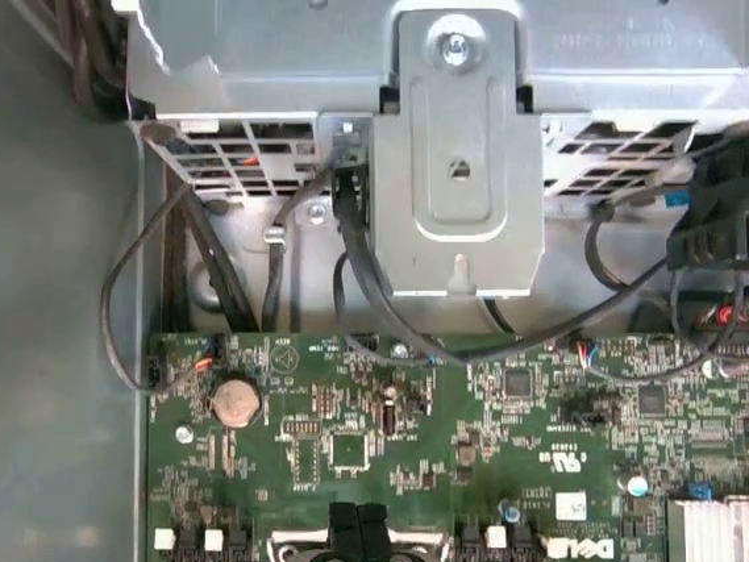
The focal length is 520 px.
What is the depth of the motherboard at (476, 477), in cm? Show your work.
Actual span: about 25.7 cm
Edges: (148, 457), (739, 493)
Span in pixels = sqrt((739 - 148)^2 + (493 - 457)^2) = 592 px
Distance = focal length * actual span / span in pixels = 520 * 25.7 / 592 = 22.6 cm
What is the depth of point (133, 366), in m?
0.220
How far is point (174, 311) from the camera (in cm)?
24.5
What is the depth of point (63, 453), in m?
0.165
